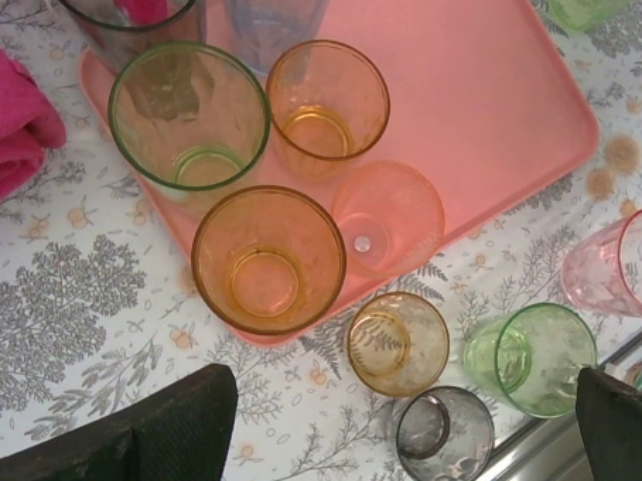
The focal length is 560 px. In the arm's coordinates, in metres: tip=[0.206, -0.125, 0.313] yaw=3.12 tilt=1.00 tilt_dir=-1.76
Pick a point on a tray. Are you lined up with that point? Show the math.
Tray: at (494, 122)
Going straight down, the gripper lands at: (311, 370)
Error right in the image ≈ 0.159 m
Error up in the image ≈ 0.222 m
Image right, in the arm's axes = (cos(yaw), sin(yaw)) = (cos(3.12), sin(3.12)) = (-1.000, 0.022)
Image up, in the arm's axes = (-sin(yaw), cos(yaw)) = (-0.022, -1.000)
Move = error right × image right + error up × image up = 0.159 × (-1.000, 0.022) + 0.222 × (-0.022, -1.000) = (-0.164, -0.219) m
Target = tip + move = (0.206, -0.125) + (-0.164, -0.219) = (0.042, -0.344) m
Length of the move = √((-0.164)² + (-0.219)²) = 0.274 m
Lined up (within 0.02 m)? 0.274 ≥ 0.02, so no
